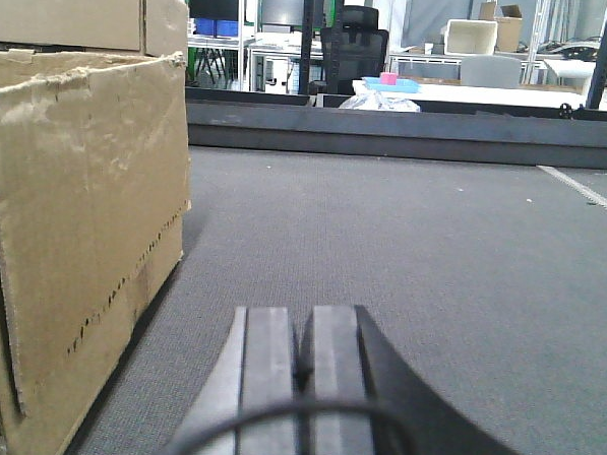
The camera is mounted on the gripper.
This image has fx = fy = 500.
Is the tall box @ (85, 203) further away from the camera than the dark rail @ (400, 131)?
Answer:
No
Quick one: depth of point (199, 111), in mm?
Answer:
The depth is 922 mm.
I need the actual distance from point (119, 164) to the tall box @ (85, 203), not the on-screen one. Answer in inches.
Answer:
Around 2.0 in.
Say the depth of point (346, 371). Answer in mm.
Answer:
Its depth is about 89 mm.
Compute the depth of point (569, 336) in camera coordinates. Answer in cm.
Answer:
The camera is 41.9 cm from point (569, 336).
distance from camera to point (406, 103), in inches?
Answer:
Its depth is about 66.5 in.
